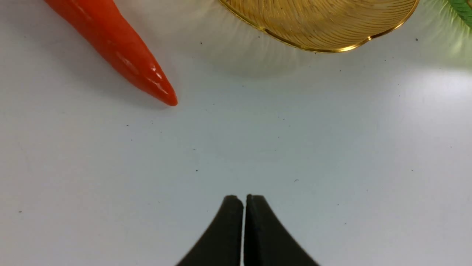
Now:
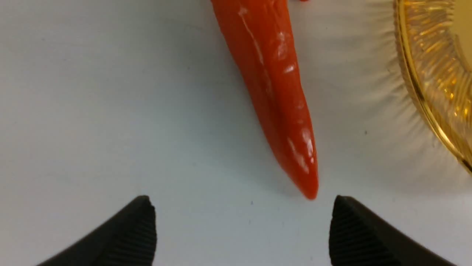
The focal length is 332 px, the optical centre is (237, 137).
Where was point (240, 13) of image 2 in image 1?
out of view
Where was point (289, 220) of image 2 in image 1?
[166, 131]
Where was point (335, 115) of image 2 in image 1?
[171, 37]
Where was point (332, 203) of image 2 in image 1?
[196, 106]
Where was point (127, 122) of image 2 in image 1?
out of view
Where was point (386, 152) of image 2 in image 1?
[225, 53]
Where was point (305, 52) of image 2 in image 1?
out of view
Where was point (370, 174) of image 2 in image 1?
[219, 74]
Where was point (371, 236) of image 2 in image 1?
on the gripper
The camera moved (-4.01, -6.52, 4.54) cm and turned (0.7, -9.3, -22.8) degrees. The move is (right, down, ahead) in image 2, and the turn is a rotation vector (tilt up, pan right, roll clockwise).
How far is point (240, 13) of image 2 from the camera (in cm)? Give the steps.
Match in image 1: out of view, so can't triangulate
Depth by eye ≈ 17.4 cm
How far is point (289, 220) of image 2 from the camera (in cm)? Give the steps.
Match in image 1: (166, 131)
Lens distortion: small
Without the rotation = (166, 131) rotated by (-0.7, 9.3, 22.8) degrees = (226, 119)
Disparity in y = 119 − 220 = -101 px
Pixels from centre = 119 − 137 = -18 px
Depth = (focal length × move down − pixels from centre × move ahead) ÷ disparity = (332 × (-6.52) − (-18) × 4.54) ÷ (-101) = (-2164.64 − (-81.72)) ÷ (-101) = -2082.92 ÷ (-101) = 20.6 cm
